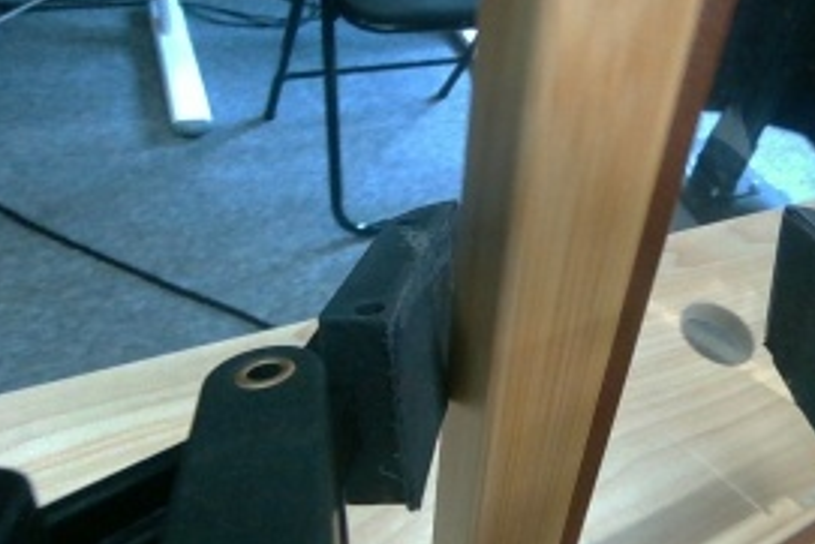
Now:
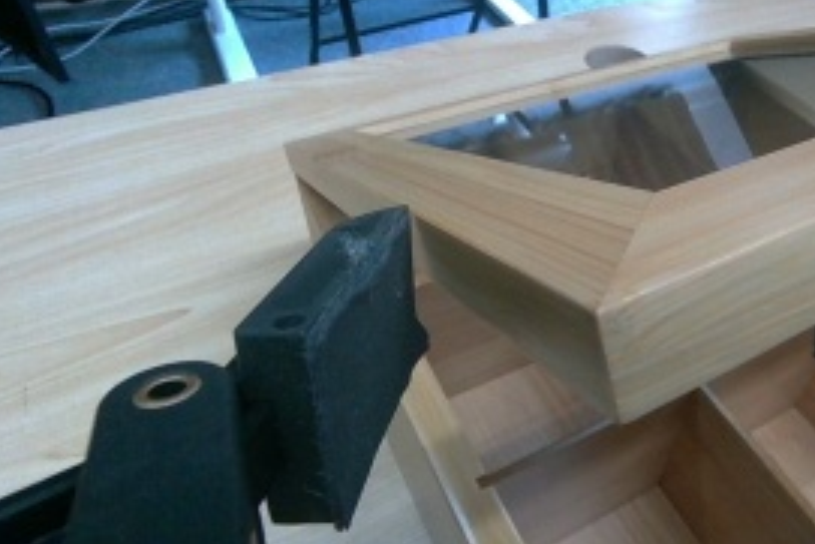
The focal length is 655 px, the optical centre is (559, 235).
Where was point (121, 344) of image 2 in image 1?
out of view
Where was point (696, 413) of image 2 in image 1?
out of view
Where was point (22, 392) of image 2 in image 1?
out of view
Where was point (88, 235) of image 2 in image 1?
out of view
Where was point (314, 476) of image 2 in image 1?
on the gripper
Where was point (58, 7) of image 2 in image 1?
out of view
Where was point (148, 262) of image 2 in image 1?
out of view
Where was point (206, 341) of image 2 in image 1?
out of view
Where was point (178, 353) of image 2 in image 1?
out of view
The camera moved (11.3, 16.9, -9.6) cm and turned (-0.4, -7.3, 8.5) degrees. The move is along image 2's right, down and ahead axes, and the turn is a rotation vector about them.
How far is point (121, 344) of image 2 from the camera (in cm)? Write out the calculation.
In image 1: out of view, so can't triangulate
Depth by eye ≈ 27.5 cm
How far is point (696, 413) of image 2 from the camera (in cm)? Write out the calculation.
In image 1: out of view, so can't triangulate
Depth by eye ≈ 19.8 cm
